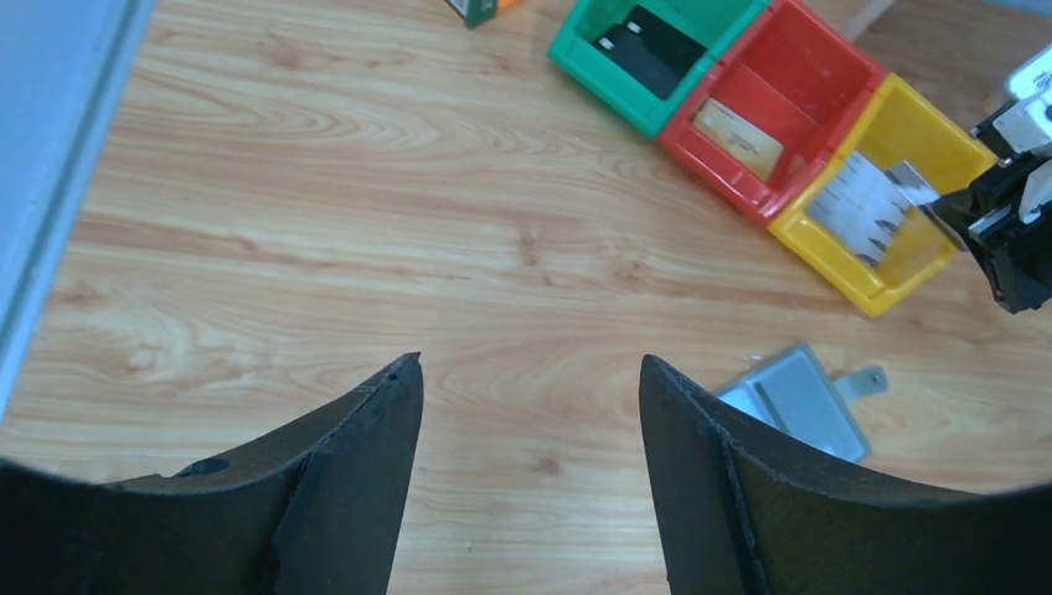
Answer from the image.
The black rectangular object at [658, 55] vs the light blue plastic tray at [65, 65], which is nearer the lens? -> The light blue plastic tray.
